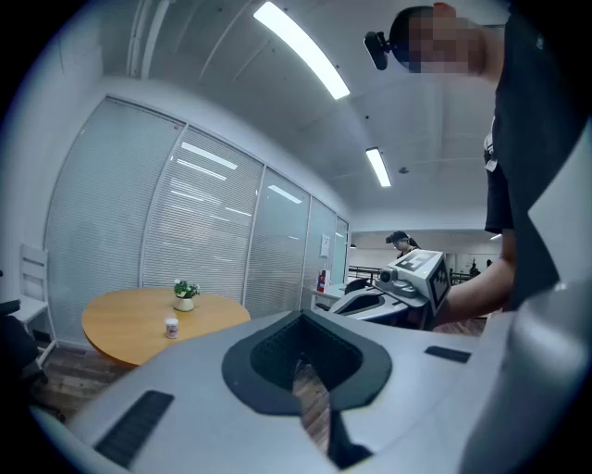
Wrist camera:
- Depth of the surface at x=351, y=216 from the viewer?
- About 3.99 metres from the camera.
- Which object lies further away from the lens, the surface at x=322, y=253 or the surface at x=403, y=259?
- The farther one is the surface at x=322, y=253.
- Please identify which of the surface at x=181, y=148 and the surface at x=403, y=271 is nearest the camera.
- That would be the surface at x=403, y=271.
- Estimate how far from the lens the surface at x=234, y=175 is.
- Around 1.53 metres.
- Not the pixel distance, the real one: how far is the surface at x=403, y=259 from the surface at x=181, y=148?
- About 1.92 metres apart.
